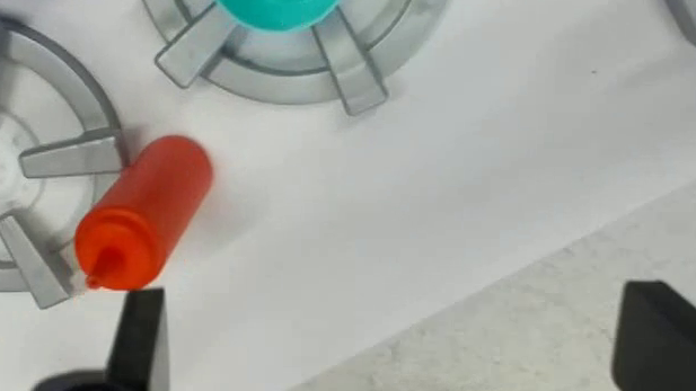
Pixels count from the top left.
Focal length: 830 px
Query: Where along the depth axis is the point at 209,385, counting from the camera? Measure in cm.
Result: 41.0
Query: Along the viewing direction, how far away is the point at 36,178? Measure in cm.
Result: 36.2
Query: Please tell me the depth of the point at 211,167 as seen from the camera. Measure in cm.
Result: 37.1
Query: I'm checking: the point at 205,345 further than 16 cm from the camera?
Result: Yes
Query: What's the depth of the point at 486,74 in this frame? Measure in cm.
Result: 35.5
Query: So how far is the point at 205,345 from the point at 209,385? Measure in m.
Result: 0.023
